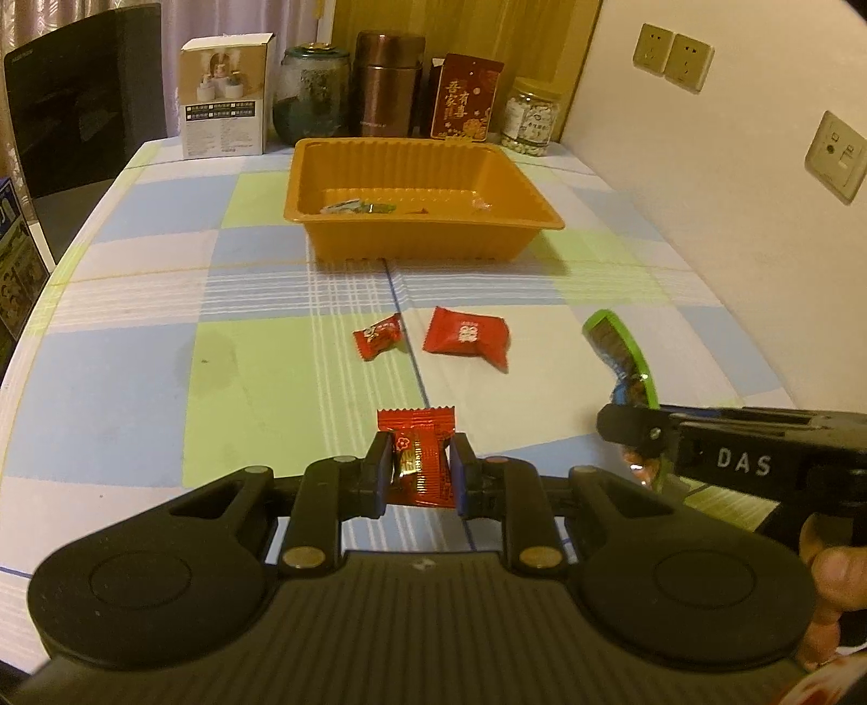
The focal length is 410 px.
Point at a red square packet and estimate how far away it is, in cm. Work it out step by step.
Position in the image: (459, 334)
Edges: (430, 326), (507, 346)
Apparent size = sqrt((507 - 430)^2 + (346 - 326)^2) = 80 px
True size ≈ 6.6 cm
Depth = focal length * true size / apparent size = 410 * 6.6 / 80 = 33.8 cm
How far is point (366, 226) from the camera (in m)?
0.349
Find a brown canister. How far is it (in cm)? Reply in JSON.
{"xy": [386, 69], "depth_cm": 51.6}
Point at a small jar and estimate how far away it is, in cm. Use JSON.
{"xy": [531, 113], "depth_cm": 62.8}
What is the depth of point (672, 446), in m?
0.136
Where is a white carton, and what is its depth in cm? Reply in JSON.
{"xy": [224, 82], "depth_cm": 43.4}
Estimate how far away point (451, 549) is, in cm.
22.3
